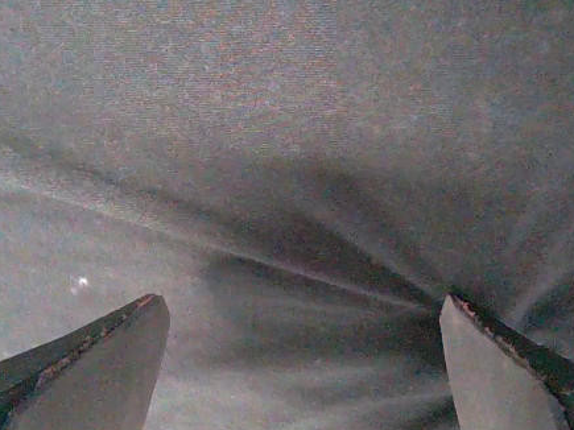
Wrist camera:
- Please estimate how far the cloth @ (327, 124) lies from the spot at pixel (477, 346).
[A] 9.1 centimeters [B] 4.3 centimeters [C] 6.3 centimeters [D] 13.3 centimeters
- C
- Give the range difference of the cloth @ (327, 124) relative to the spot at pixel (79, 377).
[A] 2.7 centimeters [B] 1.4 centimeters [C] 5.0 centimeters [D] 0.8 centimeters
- A
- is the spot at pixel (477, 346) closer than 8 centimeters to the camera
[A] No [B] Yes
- A
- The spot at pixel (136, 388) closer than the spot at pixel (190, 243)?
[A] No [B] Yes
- B
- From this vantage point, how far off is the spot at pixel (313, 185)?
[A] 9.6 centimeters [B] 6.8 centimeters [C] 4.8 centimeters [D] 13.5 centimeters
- D
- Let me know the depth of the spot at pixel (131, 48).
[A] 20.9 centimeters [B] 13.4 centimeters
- B
